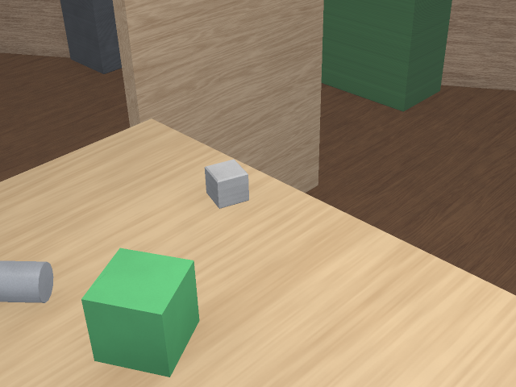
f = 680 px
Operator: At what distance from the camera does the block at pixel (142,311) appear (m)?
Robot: 0.37
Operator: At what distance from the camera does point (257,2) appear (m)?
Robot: 1.55
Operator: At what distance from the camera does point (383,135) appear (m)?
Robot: 2.28
